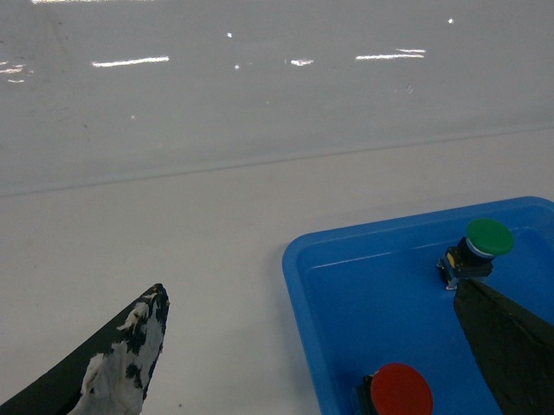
The spot at pixel (358, 339) is how far from the camera, in centimetres?
=> 31.1 centimeters.
dist the spot at pixel (118, 156) to the spot at pixel (169, 177), in centimetres?
=> 6.8 centimeters.
Which is nearer in depth, the spot at pixel (439, 257) or the spot at pixel (222, 114)?
=> The spot at pixel (439, 257).
Which is closest to the camera between the spot at pixel (169, 177) and the spot at pixel (379, 245)?
=> The spot at pixel (379, 245).
Let me know the depth of the spot at pixel (376, 352). Report lengths in centimetres.
=> 30.3 centimeters.
depth from camera for the spot at pixel (118, 156)
Report lengths in centimetres.
=> 44.0 centimeters.
Estimate, in the real 3D scene, the distance from the spot at pixel (439, 257) to the spot at pixel (379, 245). Report lengths in centimetres.
=> 6.6 centimeters.
